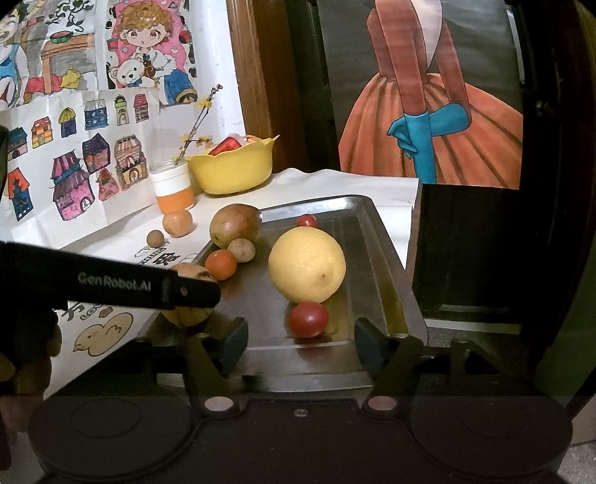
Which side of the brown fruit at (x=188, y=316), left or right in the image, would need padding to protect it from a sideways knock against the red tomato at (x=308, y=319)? right
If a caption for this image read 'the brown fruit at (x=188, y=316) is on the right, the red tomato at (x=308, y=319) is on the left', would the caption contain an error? yes
